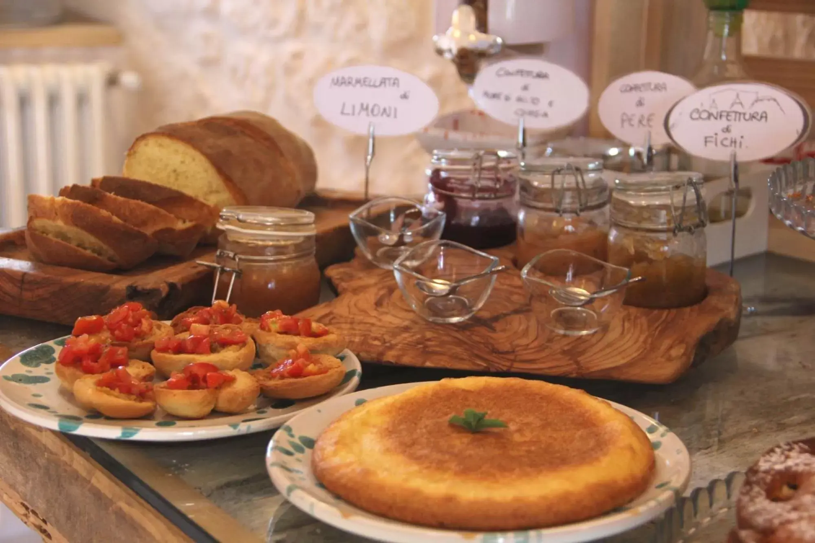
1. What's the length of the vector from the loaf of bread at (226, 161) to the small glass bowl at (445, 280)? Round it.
0.3 m
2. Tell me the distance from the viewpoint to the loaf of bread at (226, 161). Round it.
1.5 m
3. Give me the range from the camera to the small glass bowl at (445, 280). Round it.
1.3 m
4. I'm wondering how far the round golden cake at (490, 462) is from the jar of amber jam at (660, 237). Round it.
0.4 m
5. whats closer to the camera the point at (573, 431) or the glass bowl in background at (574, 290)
The point at (573, 431)
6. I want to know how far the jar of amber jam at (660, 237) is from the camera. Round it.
1.3 m
